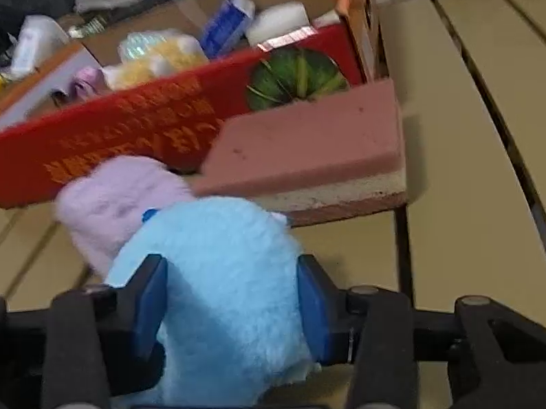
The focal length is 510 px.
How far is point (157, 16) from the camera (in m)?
0.53
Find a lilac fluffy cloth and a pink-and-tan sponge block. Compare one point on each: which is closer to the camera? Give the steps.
Lilac fluffy cloth: at (100, 207), depth: about 25.3 cm
Pink-and-tan sponge block: at (330, 158), depth: about 22.3 cm
Comparison: 22.3 < 25.3
Answer: pink-and-tan sponge block
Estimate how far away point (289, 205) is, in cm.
23.5
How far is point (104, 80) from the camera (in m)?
0.39
